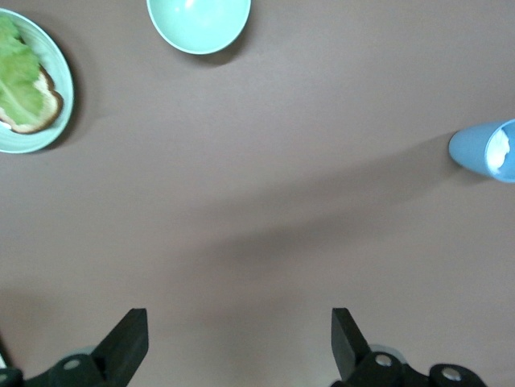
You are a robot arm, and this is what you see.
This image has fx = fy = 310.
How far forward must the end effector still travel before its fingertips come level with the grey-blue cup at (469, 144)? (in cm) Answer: 26.9
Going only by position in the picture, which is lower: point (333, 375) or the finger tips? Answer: point (333, 375)
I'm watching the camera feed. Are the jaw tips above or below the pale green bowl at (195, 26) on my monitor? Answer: below
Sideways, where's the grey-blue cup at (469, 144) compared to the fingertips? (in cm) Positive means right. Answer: +29.6
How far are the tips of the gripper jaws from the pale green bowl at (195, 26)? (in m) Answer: 0.416
